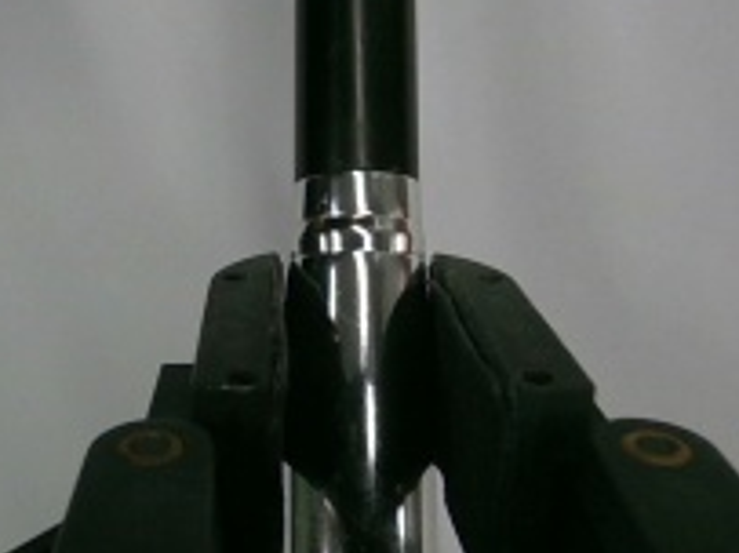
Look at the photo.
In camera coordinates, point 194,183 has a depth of 16.7cm.
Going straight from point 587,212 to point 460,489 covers 10.7cm.
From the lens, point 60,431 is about 16.1cm away.
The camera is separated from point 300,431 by 8.5cm.
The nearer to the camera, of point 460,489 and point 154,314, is point 460,489.
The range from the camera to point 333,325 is 8.3cm.
